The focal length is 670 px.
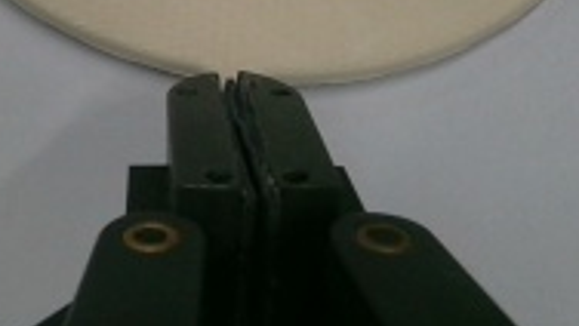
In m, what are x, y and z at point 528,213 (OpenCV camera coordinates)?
(0.038, 0.008, 0.120)

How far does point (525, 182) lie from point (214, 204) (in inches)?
2.65

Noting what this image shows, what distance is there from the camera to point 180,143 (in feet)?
0.259

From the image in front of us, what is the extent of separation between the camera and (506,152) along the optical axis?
12.2 centimetres

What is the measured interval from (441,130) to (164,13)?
5.2 centimetres

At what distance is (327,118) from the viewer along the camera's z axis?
0.345 ft

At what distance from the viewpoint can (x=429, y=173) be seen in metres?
0.118

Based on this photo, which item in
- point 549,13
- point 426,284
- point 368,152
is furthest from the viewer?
point 549,13

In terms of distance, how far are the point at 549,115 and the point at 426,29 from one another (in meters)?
0.026

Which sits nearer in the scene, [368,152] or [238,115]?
[238,115]

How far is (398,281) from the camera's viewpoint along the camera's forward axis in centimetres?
6.5

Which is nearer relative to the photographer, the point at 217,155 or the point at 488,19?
the point at 217,155

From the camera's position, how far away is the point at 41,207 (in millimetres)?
103

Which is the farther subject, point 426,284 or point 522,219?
point 522,219

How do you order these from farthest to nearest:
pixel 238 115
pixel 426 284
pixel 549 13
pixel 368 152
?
pixel 549 13 > pixel 368 152 > pixel 238 115 > pixel 426 284

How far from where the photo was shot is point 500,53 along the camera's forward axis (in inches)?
5.03

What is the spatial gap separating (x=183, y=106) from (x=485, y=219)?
0.185ft

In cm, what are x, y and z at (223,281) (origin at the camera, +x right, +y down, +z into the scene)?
(-0.8, 1.3, 7.5)

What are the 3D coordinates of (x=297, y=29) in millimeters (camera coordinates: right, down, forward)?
(1, -21, 107)

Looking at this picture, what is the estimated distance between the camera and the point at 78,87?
10.5 centimetres

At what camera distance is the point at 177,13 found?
103 millimetres
